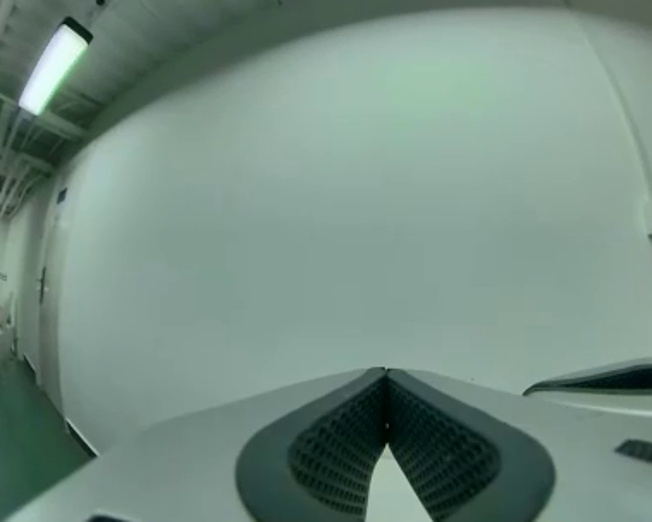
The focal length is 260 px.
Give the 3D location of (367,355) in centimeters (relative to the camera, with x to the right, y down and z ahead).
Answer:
(9.8, 24.1, 63.7)

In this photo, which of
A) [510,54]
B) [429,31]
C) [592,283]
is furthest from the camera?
[429,31]

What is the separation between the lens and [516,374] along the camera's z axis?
466mm

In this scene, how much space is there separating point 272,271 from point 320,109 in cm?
57.7

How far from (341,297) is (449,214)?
358 millimetres

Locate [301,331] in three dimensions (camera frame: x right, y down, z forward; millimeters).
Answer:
(-70, 196, 731)

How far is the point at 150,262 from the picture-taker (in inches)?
43.60

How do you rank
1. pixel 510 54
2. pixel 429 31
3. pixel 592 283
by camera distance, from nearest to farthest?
pixel 592 283
pixel 510 54
pixel 429 31

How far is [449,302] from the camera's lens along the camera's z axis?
56.6 centimetres

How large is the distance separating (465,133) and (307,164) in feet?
1.637

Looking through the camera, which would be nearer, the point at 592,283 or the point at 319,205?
the point at 592,283

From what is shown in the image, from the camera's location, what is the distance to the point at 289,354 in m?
0.738

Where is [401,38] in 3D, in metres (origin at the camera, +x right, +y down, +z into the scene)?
(0.243, -0.839, 0.755)

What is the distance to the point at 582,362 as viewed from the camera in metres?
0.398

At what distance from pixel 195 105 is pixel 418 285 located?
4.514 feet

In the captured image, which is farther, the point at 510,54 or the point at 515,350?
the point at 510,54

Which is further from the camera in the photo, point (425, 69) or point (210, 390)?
point (210, 390)

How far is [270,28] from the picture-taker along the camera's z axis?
108.8 centimetres

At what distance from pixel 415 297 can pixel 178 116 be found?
1480mm

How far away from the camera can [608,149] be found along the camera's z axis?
41.6 cm

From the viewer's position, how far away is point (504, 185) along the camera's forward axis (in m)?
0.548

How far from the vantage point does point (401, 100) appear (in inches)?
28.10

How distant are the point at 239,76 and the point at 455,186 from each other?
1.130 m
